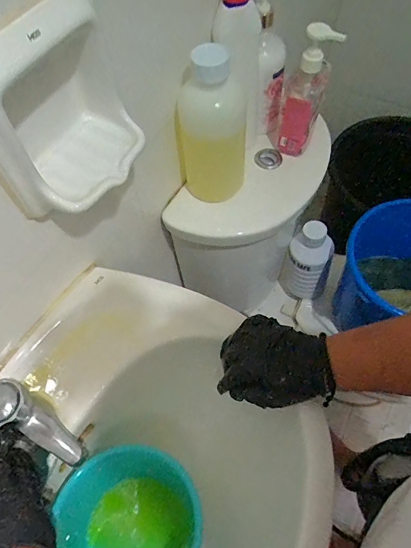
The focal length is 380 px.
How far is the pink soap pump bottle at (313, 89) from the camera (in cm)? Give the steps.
Opposite edges: (328, 24), (281, 153)
Actual size ≈ 22.6 cm
Apparent size = sqrt((328 - 281)^2 + (153 - 24)^2) = 137 px
Distance from the camera = focal length * actual size / apparent size = 380 * 22.6 / 137 = 62.7 cm
